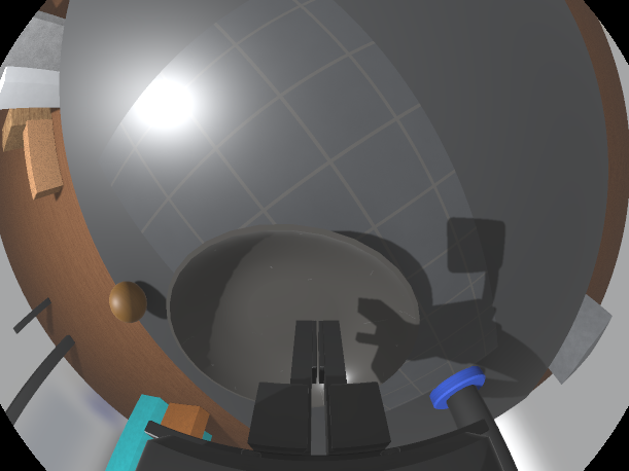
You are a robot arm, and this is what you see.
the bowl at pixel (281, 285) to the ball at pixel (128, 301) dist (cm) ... 14
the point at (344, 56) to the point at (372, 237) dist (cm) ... 12
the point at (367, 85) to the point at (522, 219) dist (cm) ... 19
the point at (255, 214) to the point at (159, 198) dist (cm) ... 8
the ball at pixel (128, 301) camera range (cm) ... 14
